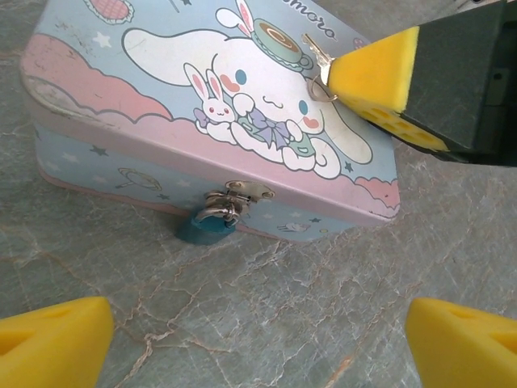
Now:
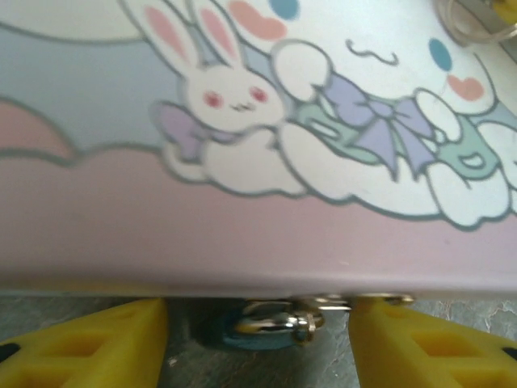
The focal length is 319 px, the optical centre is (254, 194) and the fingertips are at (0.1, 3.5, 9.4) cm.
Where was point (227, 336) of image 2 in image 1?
[194, 222]
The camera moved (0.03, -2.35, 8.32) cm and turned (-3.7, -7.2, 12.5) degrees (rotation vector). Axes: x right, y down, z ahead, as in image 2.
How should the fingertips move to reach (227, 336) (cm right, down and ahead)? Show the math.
Match in image 1: (194, 222)
Lens distortion: small
Without the rotation = (194, 222) rotated by (3.7, 7.2, -12.5) degrees = (240, 209)
Parallax in y = 209 - 336 = -127 px
Pixels from centre = 209 - 194 = 15 px
Depth = (focal length × move down - pixels from centre × move ahead) / parallax = (319 × (-2.35) - 15 × 8.32) / (-127) = (-749.65 - 124.8) / (-127) = -874.45 / (-127) = 6.9 cm
Right of the camera = (x - centre x) × depth / focal length = (227 - 254) × 6.9 / 319 = -0.6 cm
Down from the camera = (y - centre y) × depth / focal length = (336 - 194) × 6.9 / 319 = 3.1 cm
From the fingertips = (right, down, depth) - fingertips = (-0.6, 3.1, 6.9) - (0.1, 3.5, 9.4) = (-0.7, -0.4, -2.5) cm
Is that point where the fingertips would close? maybe
